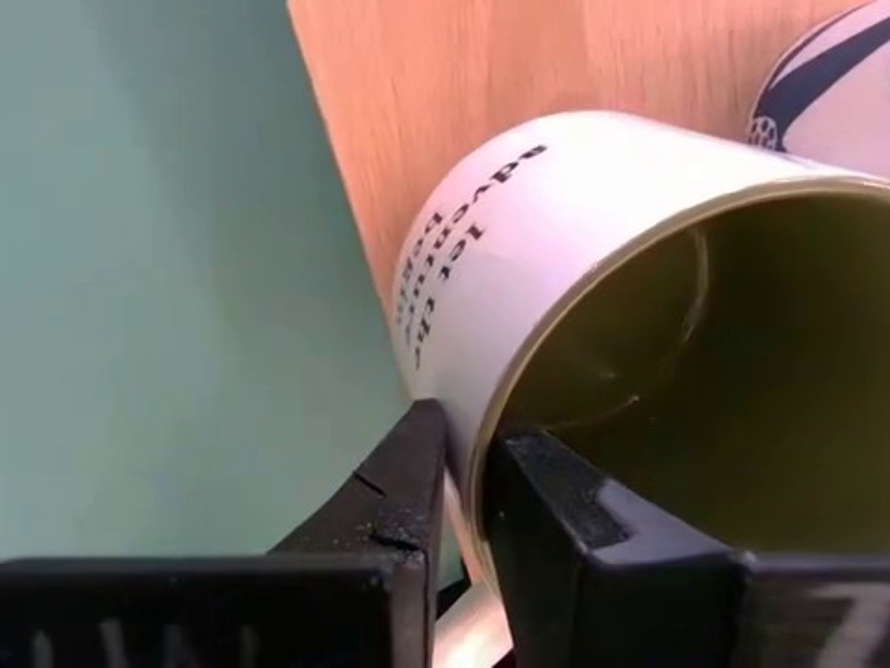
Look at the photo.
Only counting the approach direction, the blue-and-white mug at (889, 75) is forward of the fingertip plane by 0.040 m.
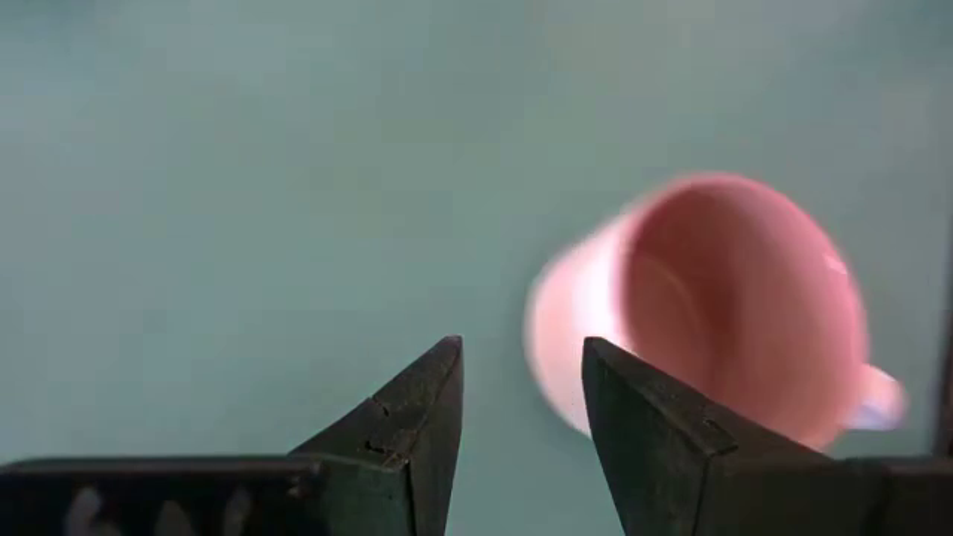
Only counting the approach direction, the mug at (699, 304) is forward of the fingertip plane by 0.121 m.
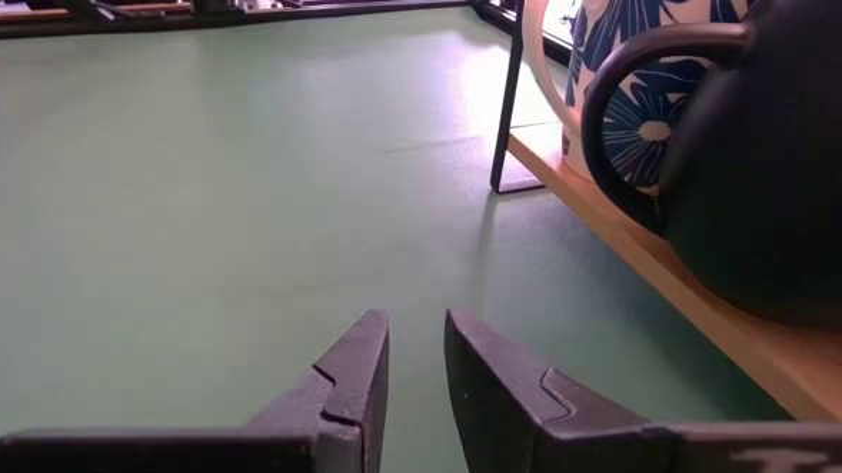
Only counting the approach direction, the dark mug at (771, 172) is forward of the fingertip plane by 0.048 m.
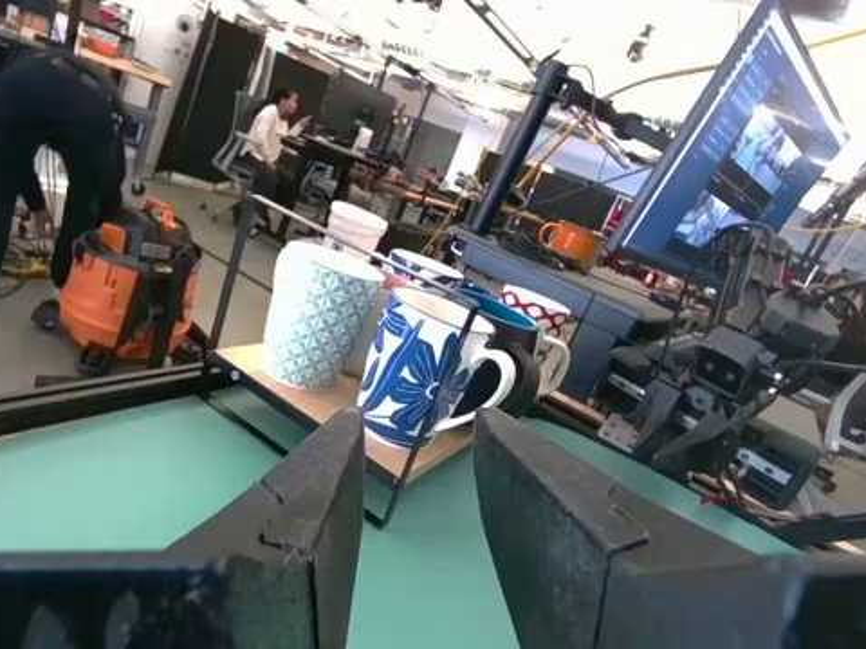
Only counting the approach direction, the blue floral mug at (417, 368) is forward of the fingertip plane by 0.275 m.
